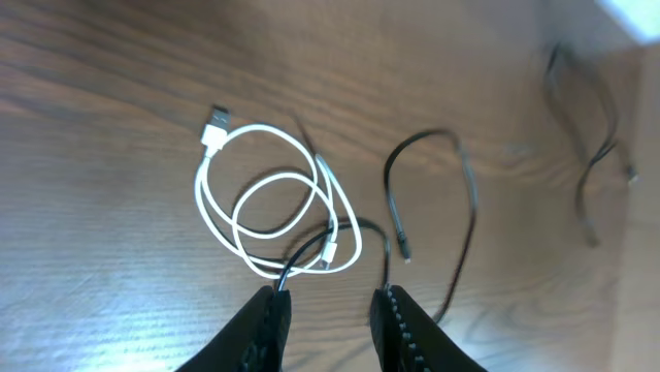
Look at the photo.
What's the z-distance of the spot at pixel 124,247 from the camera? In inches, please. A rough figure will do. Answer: I'd estimate 9 inches.
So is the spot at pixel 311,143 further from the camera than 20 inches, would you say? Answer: no
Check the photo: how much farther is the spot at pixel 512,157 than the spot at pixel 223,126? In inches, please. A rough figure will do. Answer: The spot at pixel 512,157 sits 9 inches further back.
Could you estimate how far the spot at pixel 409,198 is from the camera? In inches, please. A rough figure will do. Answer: Looks like 14 inches.
